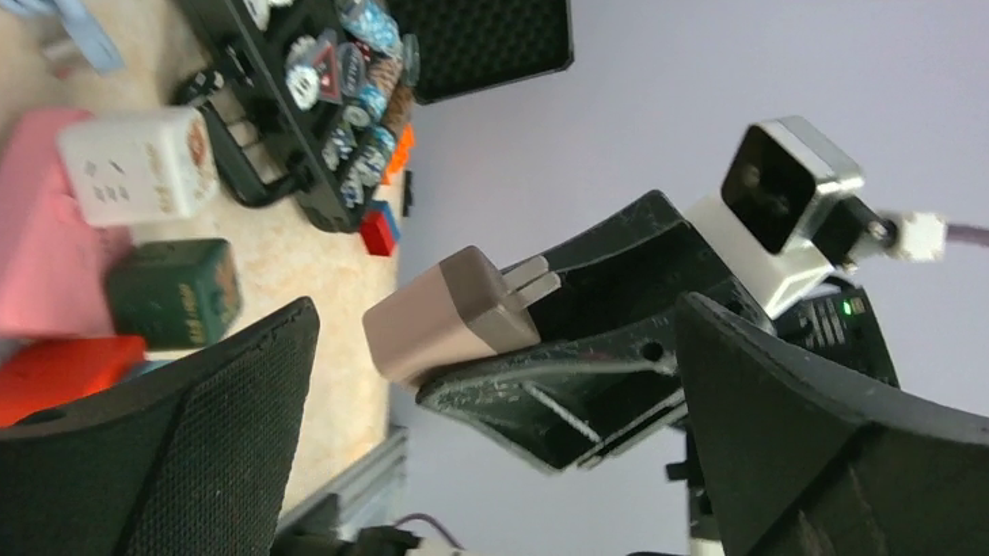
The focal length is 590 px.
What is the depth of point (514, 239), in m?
0.87
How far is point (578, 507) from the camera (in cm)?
85.3
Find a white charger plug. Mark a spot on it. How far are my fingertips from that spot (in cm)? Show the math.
Where the fingertips would meet: pixel (499, 307), depth ~ 14.9 cm
White charger plug: pixel (136, 155), depth ~ 31.0 cm
Forward = object depth - fingertip depth = 31.0 - 14.9 = 16.1 cm
Right of the fingertips ~ -19.3 cm
Down from the fingertips ~ -5.9 cm
Distance = sqrt(forward**2 + right**2 + down**2) = sqrt(16.1**2 + (-19.3)**2 + (-5.9)**2) = 25.8 cm
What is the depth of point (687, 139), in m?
0.81
